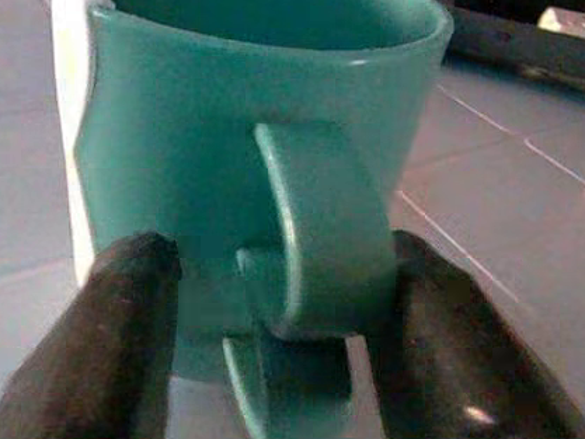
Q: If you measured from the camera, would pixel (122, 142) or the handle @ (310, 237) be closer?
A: The handle @ (310, 237).
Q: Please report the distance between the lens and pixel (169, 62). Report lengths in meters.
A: 0.088 m.
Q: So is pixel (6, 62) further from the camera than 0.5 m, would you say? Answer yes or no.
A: No.
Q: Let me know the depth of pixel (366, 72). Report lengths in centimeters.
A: 9.4 cm.
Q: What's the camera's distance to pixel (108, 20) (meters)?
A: 0.089 m.
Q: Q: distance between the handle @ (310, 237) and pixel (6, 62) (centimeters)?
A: 28.2 cm.
